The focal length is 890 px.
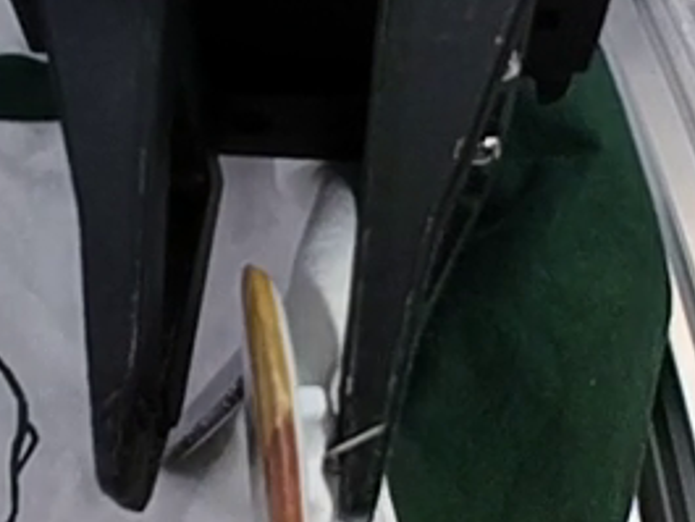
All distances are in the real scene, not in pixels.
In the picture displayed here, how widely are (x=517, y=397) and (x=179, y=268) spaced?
0.382 feet

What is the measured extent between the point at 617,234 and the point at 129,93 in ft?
0.552

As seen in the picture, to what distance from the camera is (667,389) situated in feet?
0.864

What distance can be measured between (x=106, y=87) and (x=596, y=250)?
162mm

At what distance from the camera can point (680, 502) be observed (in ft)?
0.793

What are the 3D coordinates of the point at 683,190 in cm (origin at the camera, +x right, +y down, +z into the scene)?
(12.3, -2.3, 31.2)

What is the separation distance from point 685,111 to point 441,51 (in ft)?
0.873

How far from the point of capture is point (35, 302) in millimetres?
217

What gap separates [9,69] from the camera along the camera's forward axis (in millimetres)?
254

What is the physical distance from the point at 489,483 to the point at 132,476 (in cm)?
12.4

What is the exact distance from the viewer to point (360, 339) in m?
0.102

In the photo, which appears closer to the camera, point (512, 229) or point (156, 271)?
point (156, 271)

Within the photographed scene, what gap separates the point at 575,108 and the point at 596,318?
6.7 cm

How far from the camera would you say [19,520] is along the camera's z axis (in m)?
0.188

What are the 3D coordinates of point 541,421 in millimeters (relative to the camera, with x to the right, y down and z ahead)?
(47, 40, 215)

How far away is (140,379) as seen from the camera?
0.102m

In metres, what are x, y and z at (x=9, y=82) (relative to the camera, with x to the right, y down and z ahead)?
(-0.102, -0.052, 0.252)

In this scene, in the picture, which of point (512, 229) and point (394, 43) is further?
point (512, 229)

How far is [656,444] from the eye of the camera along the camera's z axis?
0.825 feet

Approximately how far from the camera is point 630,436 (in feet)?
0.722
